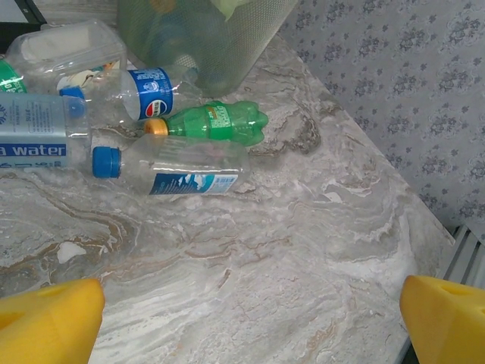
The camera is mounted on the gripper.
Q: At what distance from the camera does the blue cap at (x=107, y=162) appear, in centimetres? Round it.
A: 28 centimetres
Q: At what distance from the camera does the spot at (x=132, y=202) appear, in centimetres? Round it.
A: 31 centimetres
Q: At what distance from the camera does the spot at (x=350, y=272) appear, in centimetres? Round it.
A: 40 centimetres
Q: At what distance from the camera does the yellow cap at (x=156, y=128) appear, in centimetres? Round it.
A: 32 centimetres
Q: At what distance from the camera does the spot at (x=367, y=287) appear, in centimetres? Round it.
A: 40 centimetres
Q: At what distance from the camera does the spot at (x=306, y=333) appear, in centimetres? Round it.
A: 32 centimetres
